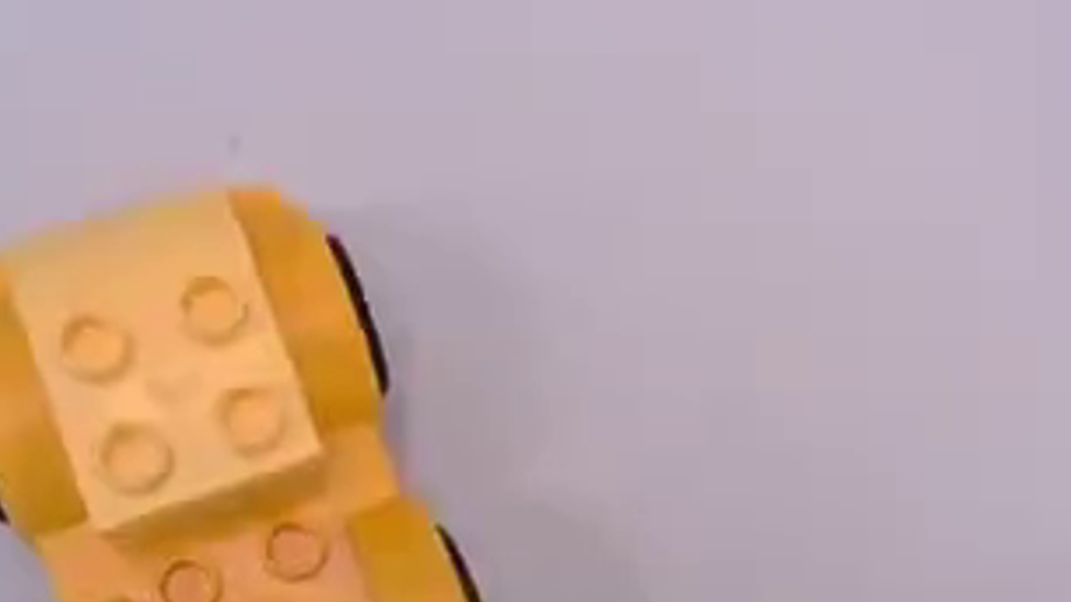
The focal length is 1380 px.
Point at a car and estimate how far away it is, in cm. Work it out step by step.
Pixel: (162, 372)
Endpoints: (53, 586), (393, 455)
Size in the image = √((393 − 53)² + (586 − 455)²) = 364 px
Real size ≈ 5.1 cm
Distance from the camera = focal length × real size / size in the image = 1380 × 5.1 / 364 = 19.3 cm
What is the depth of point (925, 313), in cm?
24.7
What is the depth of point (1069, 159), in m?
0.259
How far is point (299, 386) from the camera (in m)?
0.185
